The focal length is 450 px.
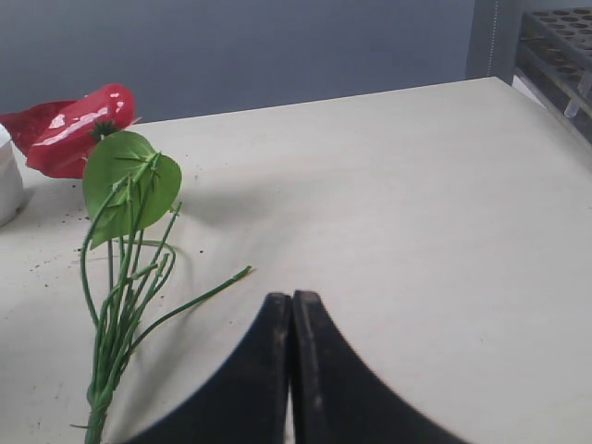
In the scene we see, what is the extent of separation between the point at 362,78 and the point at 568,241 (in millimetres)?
632

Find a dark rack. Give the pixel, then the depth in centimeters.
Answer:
(560,47), 50.6 centimeters

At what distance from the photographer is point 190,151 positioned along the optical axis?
0.582 m

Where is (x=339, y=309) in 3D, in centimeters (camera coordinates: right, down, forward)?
(3.4, 7.9, 34.0)

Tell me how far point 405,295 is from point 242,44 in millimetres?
680

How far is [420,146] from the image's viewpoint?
1.718ft

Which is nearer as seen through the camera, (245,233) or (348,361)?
(348,361)

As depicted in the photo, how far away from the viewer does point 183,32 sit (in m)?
0.861

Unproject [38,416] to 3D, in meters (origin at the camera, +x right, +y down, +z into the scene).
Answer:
(-0.165, 0.138, 0.296)

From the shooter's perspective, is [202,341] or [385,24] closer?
[202,341]

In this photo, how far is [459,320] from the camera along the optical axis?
32.0 centimetres

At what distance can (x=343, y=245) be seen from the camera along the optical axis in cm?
40.0

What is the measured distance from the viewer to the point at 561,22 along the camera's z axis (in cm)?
55.4

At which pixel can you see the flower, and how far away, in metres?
(79, 129), 0.428 metres

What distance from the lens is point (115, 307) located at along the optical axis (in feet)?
1.070

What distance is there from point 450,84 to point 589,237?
0.347 metres

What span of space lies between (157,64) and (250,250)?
619 mm

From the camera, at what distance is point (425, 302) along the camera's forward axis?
33.6cm

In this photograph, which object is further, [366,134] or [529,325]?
[366,134]
